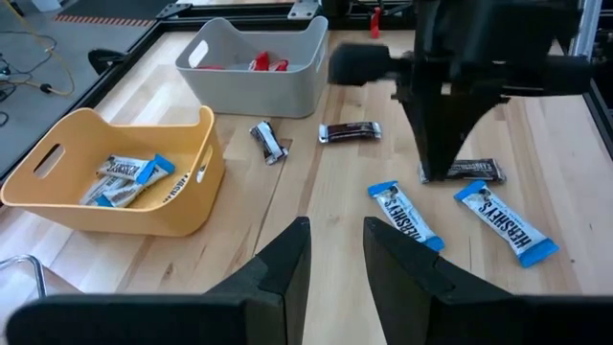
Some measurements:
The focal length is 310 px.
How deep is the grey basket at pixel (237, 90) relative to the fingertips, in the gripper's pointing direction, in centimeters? 33.2 cm.
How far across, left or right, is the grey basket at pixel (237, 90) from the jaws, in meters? Left 0.108 m.
